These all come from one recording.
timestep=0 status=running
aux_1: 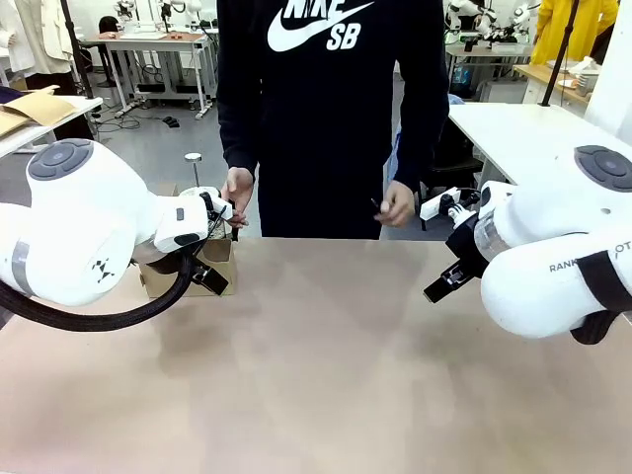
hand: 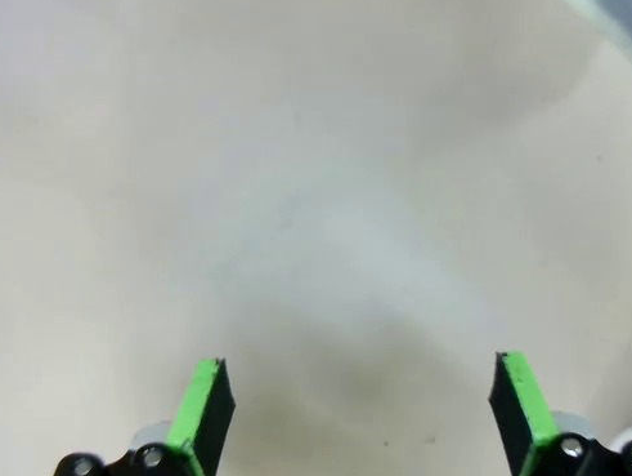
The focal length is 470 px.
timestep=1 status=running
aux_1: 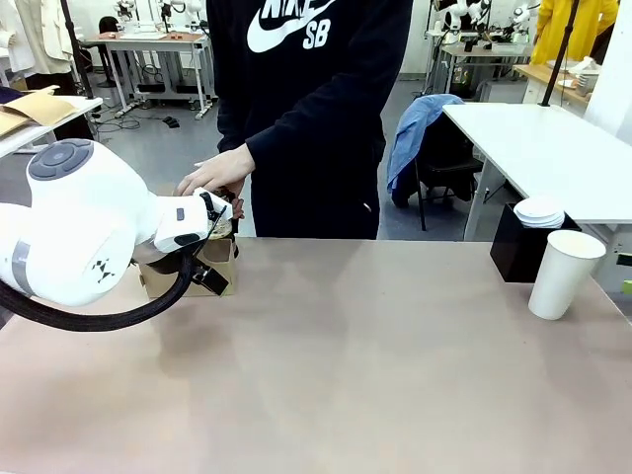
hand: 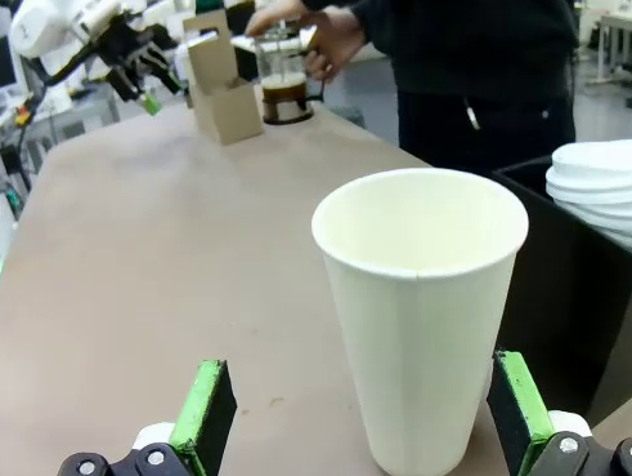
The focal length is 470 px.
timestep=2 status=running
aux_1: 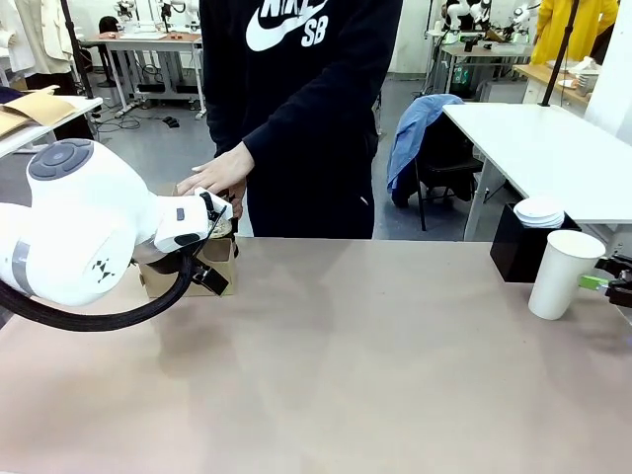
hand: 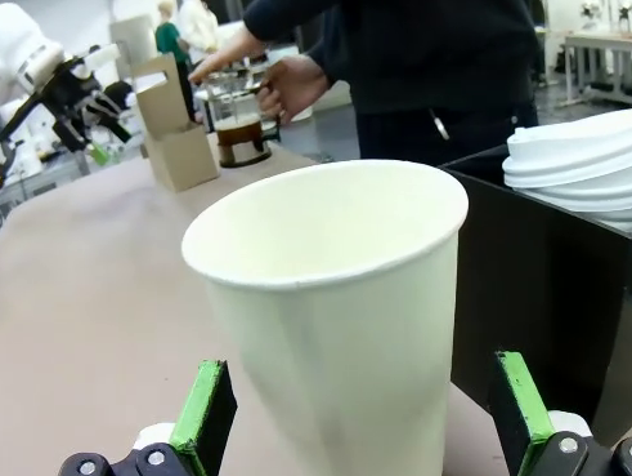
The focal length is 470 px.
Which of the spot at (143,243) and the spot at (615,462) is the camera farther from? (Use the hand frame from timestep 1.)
spot at (143,243)

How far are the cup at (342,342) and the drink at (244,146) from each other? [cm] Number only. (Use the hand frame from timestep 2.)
74.3

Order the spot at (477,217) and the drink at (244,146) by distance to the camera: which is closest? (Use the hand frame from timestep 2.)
spot at (477,217)

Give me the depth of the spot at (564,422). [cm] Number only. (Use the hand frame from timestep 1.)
9.3

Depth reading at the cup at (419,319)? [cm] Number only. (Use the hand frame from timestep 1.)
16.6

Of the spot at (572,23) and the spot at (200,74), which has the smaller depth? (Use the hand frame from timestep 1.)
spot at (572,23)

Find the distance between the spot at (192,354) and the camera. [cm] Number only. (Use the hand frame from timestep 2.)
36.0

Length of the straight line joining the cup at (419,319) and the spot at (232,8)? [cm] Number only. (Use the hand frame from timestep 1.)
457.8

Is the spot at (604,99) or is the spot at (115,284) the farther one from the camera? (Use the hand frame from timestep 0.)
spot at (604,99)

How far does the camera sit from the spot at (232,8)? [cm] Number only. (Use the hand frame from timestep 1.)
407.8

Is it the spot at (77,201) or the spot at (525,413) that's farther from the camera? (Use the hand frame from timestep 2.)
spot at (77,201)

